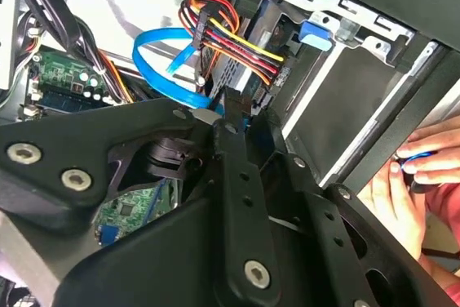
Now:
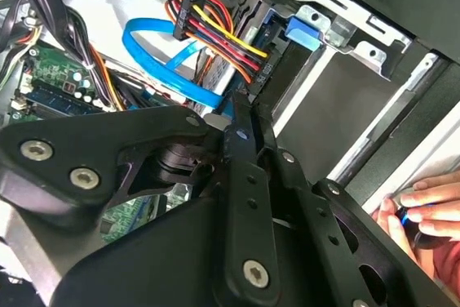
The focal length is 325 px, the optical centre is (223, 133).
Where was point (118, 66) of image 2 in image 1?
[125, 62]
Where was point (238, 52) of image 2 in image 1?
[254, 57]
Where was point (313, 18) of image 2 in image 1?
[324, 21]
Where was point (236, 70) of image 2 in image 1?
[254, 73]
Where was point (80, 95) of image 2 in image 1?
[89, 94]
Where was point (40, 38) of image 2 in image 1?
[42, 44]
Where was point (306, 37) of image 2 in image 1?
[319, 40]
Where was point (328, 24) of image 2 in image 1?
[337, 25]
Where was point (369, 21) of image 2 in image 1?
[376, 21]
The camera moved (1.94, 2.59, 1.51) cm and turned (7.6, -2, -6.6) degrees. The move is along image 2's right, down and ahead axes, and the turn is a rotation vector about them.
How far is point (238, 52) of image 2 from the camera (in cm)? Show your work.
In image 1: (254, 57)
Lens distortion: small
With the camera's turn undone = (254, 57) rotated by (-7.6, 2, 6.6) degrees = (271, 106)
Shift in y = 106 - 52 = 54 px
Pixels from centre = 106 - 133 = -27 px
Depth = (focal length * move down - pixels from centre * move ahead) / shift = (325 * 2.59 - (-27) * 1.51) / 54 = (841.75 - (-40.77)) / 54 = 882.52 / 54 = 16.3 cm
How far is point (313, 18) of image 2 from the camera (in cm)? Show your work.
In image 1: (324, 21)
Lens distortion: small
With the camera's turn undone = (324, 21) rotated by (-7.6, 2, 6.6) degrees = (343, 79)
Shift in y = 79 - 18 = 61 px
Pixels from centre = 79 - 133 = -54 px
Depth = (focal length * move down - pixels from centre * move ahead) / shift = (325 * 2.59 - (-54) * 1.51) / 61 = (841.75 - (-81.54)) / 61 = 923.29 / 61 = 15.1 cm
